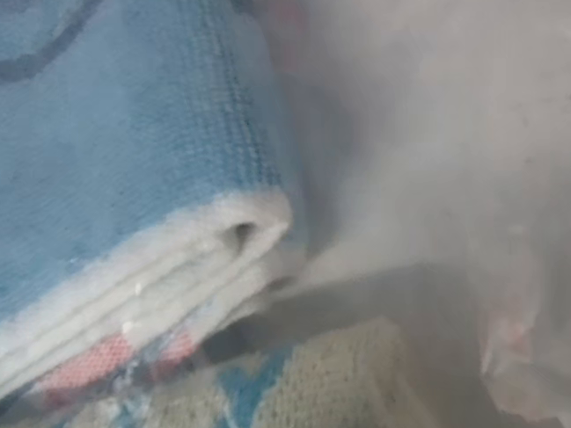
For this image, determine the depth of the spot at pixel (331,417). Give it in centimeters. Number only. 10.2
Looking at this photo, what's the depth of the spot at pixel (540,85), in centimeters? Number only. 10.8
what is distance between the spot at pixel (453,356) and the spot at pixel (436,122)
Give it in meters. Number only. 0.045
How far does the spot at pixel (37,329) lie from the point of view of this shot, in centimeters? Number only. 12.5
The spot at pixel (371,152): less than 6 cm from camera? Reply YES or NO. NO
